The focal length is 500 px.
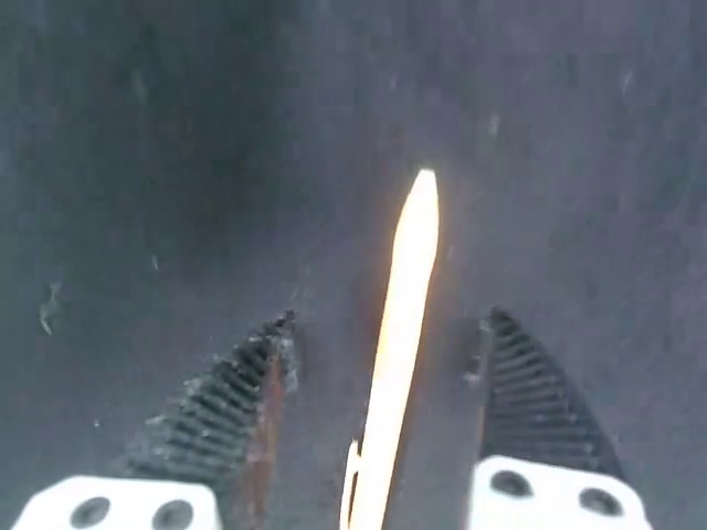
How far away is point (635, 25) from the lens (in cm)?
12.1

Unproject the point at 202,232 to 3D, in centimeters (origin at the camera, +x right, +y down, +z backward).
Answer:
(-4.0, -0.7, -13.8)

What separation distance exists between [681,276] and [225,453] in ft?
0.44

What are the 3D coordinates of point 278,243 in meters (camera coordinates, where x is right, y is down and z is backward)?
(-0.019, -0.004, -0.140)

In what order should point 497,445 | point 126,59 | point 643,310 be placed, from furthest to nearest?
point 643,310 → point 126,59 → point 497,445

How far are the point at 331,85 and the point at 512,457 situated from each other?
0.09 metres

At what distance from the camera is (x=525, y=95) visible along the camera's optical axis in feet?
0.42

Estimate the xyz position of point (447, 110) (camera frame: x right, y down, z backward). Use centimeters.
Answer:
(2.6, -3.8, -12.8)

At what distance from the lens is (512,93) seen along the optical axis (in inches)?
4.99

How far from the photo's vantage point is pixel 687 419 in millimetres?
165

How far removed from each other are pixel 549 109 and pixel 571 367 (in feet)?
0.26

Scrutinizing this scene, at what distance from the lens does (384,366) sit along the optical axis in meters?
0.15

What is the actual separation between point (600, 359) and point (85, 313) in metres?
0.15

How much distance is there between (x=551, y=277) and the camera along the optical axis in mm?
146

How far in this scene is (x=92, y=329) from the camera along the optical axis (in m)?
0.15

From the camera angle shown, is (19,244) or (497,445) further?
(19,244)

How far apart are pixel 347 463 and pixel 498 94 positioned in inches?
4.80

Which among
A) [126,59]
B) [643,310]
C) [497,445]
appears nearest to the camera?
[497,445]

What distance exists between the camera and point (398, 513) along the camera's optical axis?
176 mm

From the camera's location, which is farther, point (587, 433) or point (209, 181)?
point (209, 181)

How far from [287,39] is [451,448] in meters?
0.13

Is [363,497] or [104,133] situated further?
[363,497]

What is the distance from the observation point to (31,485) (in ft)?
0.55
